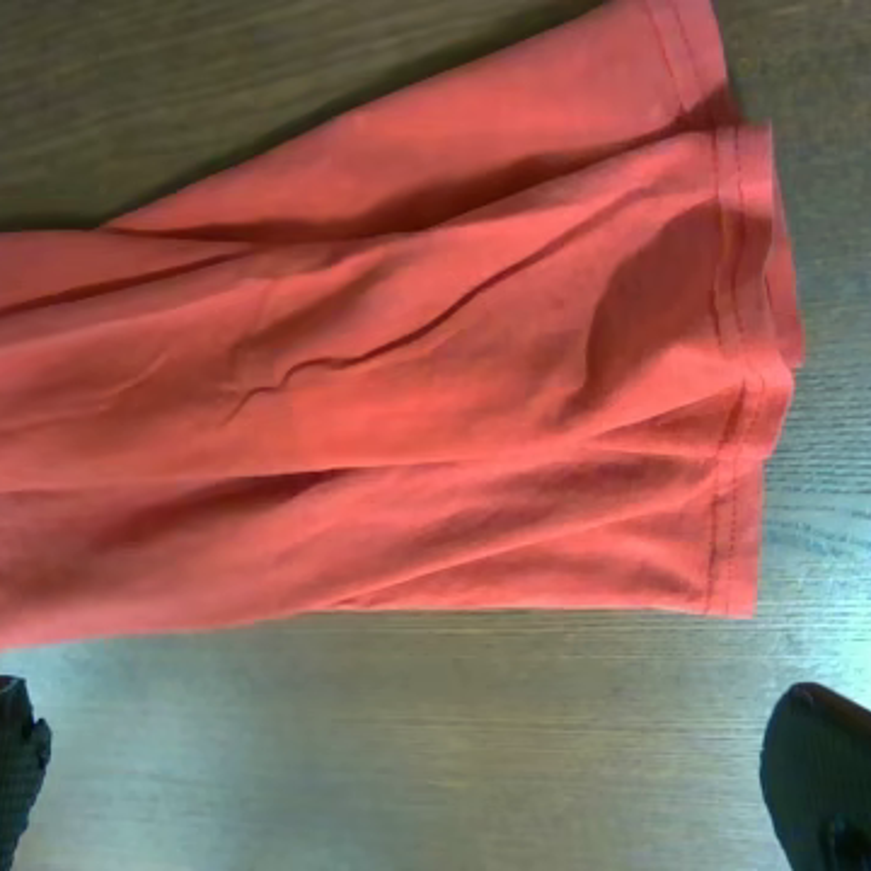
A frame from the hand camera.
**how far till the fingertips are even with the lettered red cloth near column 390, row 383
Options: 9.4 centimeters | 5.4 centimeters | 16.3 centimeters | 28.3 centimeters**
16.3 centimeters

